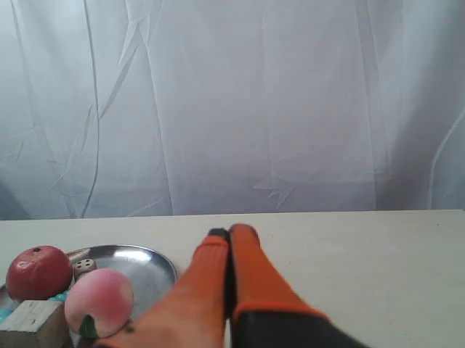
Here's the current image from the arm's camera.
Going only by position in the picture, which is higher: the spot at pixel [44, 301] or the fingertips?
In the picture, the fingertips appear higher than the spot at pixel [44, 301].
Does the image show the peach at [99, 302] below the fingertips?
Yes.
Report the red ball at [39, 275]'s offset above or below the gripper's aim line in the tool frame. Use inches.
It's 9.2 in down in the gripper's frame.
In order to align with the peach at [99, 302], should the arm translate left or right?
Left, that's it.
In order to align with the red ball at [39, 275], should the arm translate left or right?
Left, that's it.
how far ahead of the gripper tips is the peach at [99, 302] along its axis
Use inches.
About 8.9 in along the axis.
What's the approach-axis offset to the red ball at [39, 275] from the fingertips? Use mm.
About 291 mm, forward only.
